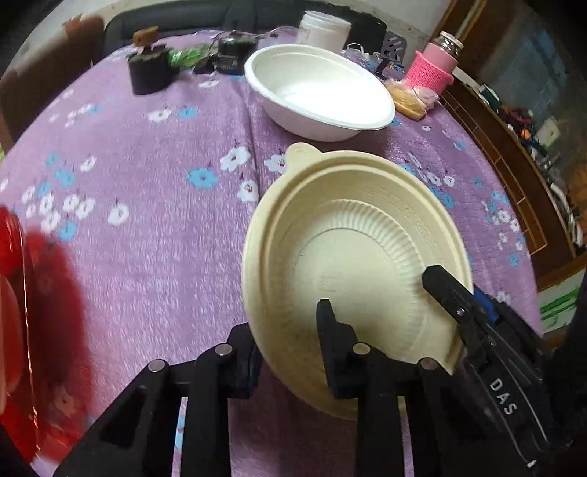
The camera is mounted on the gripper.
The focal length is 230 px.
<question>In the actual world, the purple flowered tablecloth at <147, 220> is how far from the spot at <454, 259>, in cm?</question>
<answer>Approx. 21.0 cm.</answer>
<question>How far away from the viewer does the spot at <158, 98> sit, in cm?</question>
<answer>Approx. 19.1 cm.</answer>
<question>From the spot at <361, 385>, how far is the cream bowl at <352, 264>, in cm?</question>
<answer>Approx. 8.4 cm.</answer>
<question>Which is farther away in this picture, the spot at <340, 125> or the spot at <243, 87>?</question>
<answer>The spot at <243, 87>.</answer>
